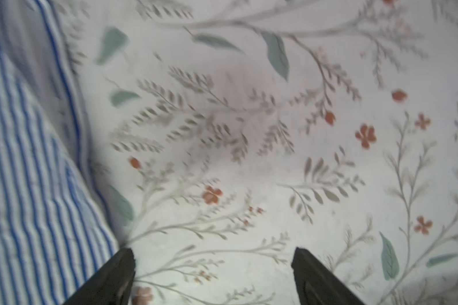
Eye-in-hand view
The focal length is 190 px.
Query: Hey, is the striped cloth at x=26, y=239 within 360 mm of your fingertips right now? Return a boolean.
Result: True
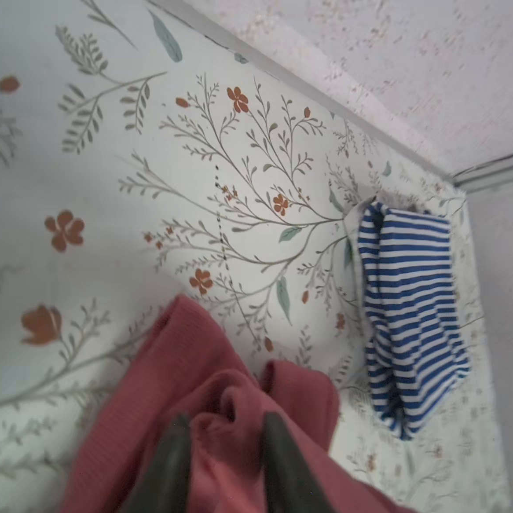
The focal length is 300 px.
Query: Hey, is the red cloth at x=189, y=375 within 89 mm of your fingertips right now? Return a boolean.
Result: True
